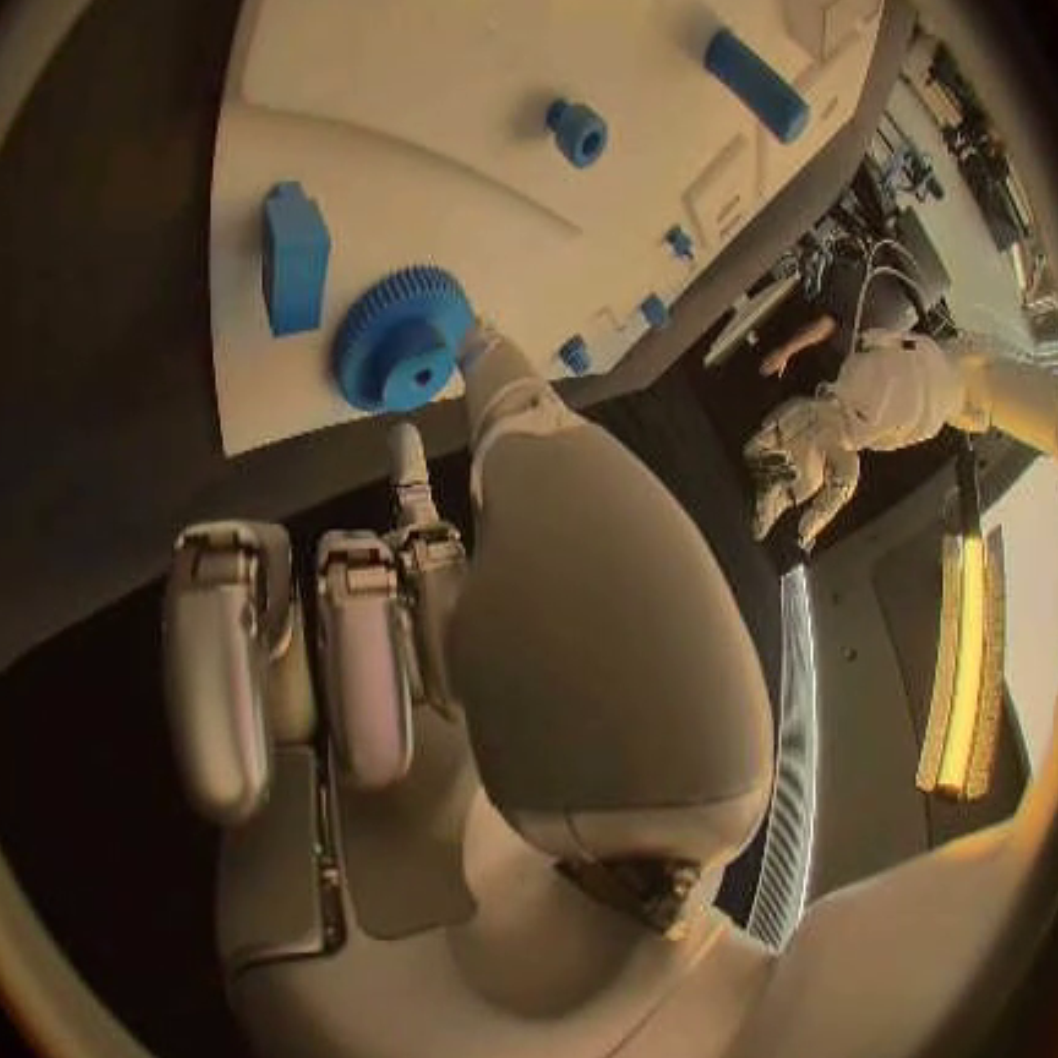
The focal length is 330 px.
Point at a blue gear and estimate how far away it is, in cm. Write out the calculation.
Pixel: (395, 346)
Edges: (365, 409), (436, 267)
Apparent span = √((436 − 365)² + (409 − 267)²) = 159 px
True span ≈ 5.6 cm
Distance = focal length × true span / apparent span = 330 × 5.6 / 159 = 11.6 cm
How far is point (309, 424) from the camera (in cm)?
14.1
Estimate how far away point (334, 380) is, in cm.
13.0
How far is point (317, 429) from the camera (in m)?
0.157
